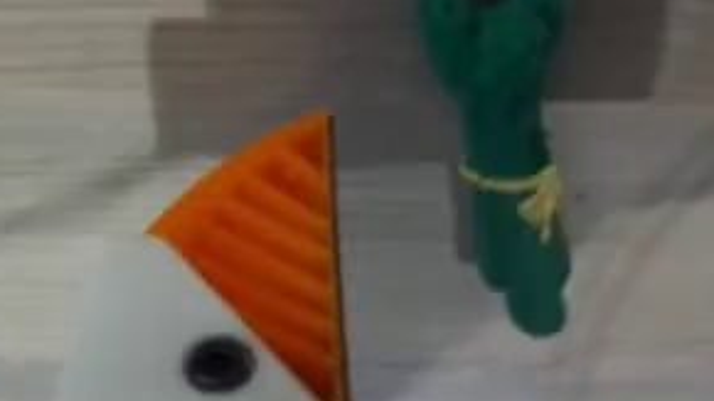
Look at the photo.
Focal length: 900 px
Query: Let me know the depth of the spot at (547,102).
Result: 23.0 cm.
Query: Depth to the vegetable at (508,126), please.
Result: 21.5 cm.
Query: From this vantage point, how far off is the spot at (624,20)?
Result: 22.2 cm.
Query: Estimate depth: the spot at (594,242).
Result: 25.3 cm.
Query: Check if the spot at (264,47) is closer to camera than the spot at (449,247). Return a boolean.
Result: True
Query: Guess how far the spot at (52,271) is from the lens.
Result: 23.8 cm.
Query: Please tell me the depth of the spot at (685,43) as seen from the camera.
Result: 22.7 cm.
